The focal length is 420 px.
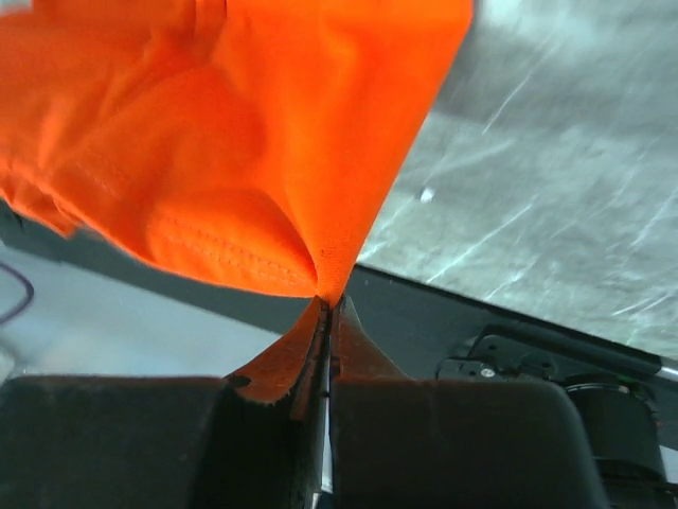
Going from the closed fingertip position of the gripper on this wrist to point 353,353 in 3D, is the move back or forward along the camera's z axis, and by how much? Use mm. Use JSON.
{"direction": "back", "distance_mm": 58}

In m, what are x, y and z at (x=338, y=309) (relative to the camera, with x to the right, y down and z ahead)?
(-0.003, 0.017, 0.127)

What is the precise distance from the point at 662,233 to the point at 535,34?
12.8 centimetres

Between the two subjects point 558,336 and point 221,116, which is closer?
point 221,116

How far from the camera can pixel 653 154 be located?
0.626 feet

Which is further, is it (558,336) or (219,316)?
(219,316)

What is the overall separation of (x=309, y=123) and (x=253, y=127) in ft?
0.09

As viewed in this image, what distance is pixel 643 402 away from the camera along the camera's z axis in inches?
10.92

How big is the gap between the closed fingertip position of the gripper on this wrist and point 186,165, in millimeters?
99

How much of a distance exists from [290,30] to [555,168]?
14.5cm

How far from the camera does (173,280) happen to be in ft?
1.22

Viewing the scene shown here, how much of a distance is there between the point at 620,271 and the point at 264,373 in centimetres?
23.8

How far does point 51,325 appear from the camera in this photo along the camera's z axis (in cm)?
54.3

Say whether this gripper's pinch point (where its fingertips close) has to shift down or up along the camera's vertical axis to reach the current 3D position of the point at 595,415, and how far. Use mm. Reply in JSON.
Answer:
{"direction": "down", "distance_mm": 89}

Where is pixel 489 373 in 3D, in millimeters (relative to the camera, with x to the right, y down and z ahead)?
(112, 95, 326)

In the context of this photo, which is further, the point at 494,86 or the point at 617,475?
the point at 617,475

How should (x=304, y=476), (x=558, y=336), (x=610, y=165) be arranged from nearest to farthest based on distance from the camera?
(x=304, y=476)
(x=610, y=165)
(x=558, y=336)

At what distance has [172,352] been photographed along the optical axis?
48.9 cm

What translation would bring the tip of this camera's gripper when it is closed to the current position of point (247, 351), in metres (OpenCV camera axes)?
(-0.099, 0.084, 0.283)

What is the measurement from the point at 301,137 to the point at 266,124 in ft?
0.07

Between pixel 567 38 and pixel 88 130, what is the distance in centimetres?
22.3

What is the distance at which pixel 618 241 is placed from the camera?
0.23 meters

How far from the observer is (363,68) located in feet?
0.61

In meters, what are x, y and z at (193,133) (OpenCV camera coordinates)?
(-0.073, -0.056, 0.196)

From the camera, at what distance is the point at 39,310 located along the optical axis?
52.0 centimetres

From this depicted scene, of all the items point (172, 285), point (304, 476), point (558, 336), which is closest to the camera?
point (304, 476)

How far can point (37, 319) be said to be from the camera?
54.7 centimetres
